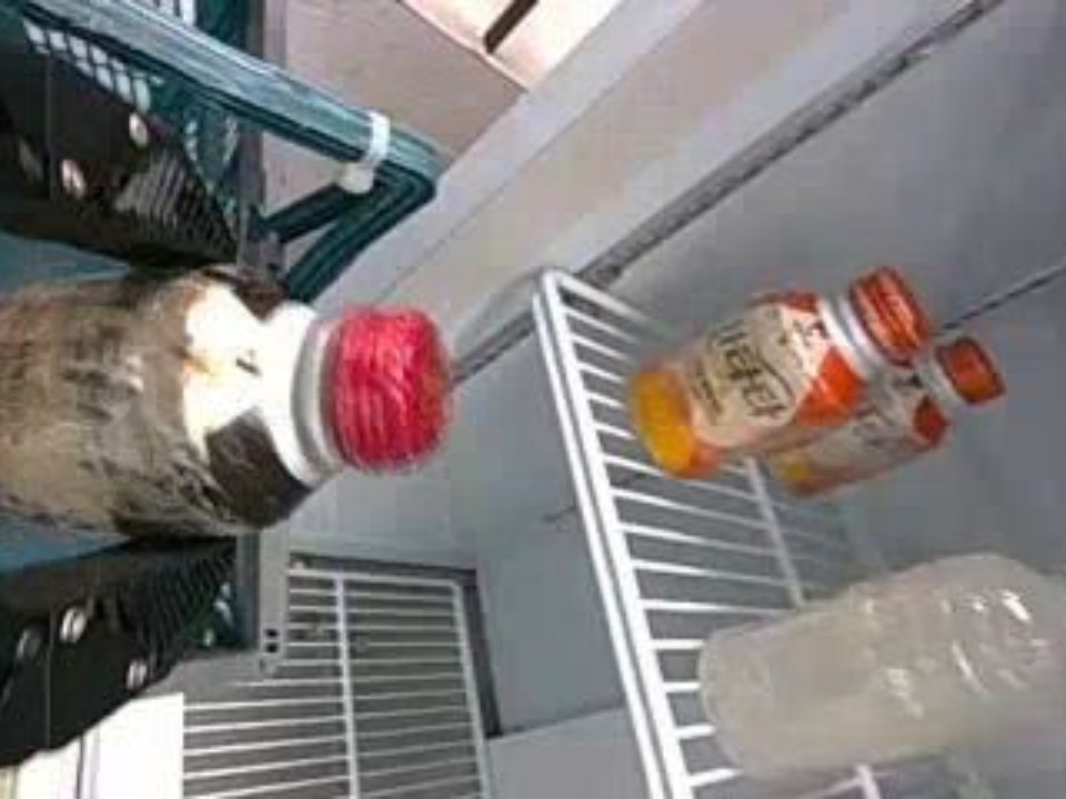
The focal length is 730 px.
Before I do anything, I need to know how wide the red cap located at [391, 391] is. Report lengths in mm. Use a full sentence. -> The red cap located at [391, 391] measures 30mm across.
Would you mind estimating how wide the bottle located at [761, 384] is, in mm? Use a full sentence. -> The physical width of the bottle located at [761, 384] comes out to 62mm.
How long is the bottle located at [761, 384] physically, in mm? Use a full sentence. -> The longest measurement of the bottle located at [761, 384] is around 130mm.
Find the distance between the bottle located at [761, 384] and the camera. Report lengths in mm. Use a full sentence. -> The distance from the camera to the bottle located at [761, 384] is 315mm.
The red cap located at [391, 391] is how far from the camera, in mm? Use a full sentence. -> In this image, the depth of the red cap located at [391, 391] is roughly 164mm.
